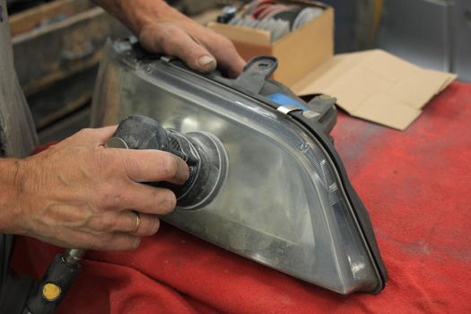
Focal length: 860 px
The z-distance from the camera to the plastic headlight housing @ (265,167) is 110.1 centimeters.
